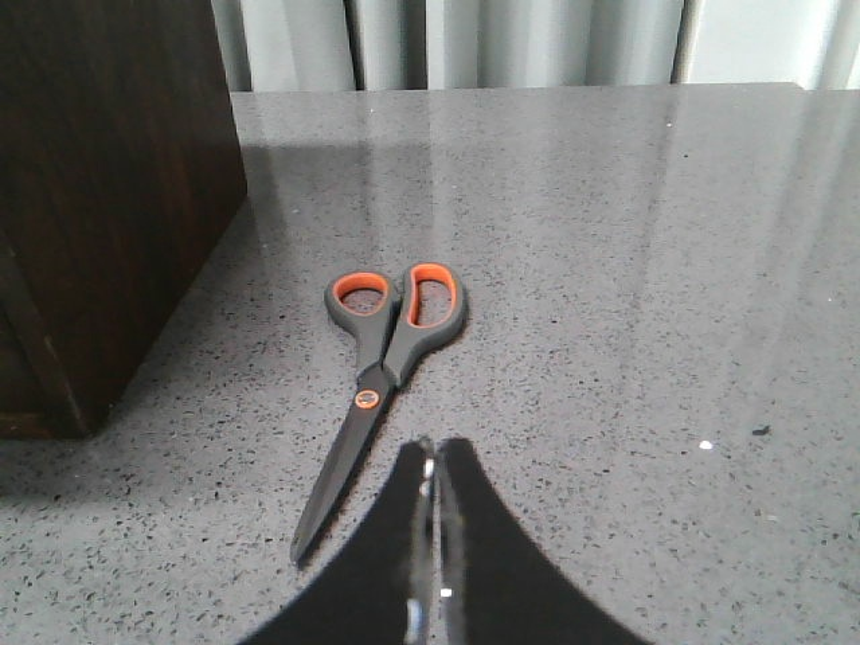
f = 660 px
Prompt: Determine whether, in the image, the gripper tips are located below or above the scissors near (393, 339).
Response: below

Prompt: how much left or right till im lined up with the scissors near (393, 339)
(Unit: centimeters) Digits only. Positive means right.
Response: -1.9

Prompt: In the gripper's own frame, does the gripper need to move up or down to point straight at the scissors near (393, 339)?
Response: down

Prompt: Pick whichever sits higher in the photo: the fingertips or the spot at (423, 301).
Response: the spot at (423, 301)

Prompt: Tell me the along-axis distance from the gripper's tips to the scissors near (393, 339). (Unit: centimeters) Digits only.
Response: 20.3

